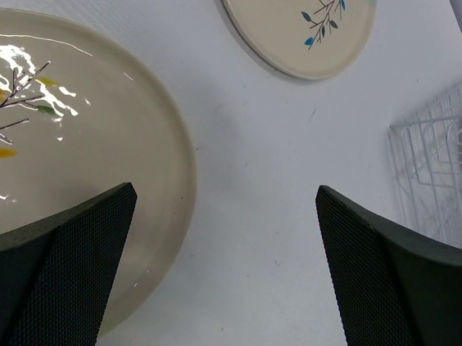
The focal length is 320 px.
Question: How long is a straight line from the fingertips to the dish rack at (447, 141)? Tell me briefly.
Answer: 17.6 inches.

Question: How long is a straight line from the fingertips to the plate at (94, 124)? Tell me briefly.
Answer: 4.3 inches.

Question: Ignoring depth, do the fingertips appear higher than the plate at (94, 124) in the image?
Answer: No.

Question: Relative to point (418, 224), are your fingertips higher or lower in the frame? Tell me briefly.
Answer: The fingertips are higher in the frame.

